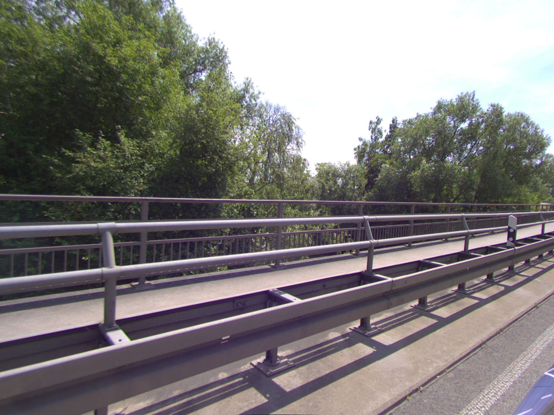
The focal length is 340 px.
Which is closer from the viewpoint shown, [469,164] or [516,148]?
[516,148]

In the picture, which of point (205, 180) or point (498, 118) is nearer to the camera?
point (205, 180)

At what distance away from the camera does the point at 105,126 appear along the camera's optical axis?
10.0 metres

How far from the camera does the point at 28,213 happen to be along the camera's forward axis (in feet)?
26.7

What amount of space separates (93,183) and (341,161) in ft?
119

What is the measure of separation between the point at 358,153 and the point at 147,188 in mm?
43790

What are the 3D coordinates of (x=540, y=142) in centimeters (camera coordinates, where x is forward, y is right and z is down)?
(3407, 2630, -628)

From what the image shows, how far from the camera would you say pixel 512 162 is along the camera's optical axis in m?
34.7

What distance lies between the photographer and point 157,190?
986 centimetres

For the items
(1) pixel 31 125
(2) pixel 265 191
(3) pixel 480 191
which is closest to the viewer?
(1) pixel 31 125

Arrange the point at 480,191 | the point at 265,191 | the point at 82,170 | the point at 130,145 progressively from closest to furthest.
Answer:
the point at 82,170 < the point at 130,145 < the point at 265,191 < the point at 480,191

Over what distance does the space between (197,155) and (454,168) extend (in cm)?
2881

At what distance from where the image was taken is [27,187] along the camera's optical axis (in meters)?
8.90

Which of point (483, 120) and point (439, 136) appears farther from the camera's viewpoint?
point (439, 136)

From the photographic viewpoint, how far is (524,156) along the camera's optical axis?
33637 mm

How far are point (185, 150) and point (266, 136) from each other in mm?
4392

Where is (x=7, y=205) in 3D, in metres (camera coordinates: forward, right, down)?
(8.10, -6.31, -0.04)

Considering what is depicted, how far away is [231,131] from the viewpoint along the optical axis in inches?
429

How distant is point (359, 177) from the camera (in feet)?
136

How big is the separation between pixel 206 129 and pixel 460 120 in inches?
1394

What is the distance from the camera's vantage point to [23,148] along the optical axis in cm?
891

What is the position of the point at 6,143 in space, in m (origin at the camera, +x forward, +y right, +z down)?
(9.97, -7.81, -1.79)

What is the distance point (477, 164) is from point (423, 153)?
824cm
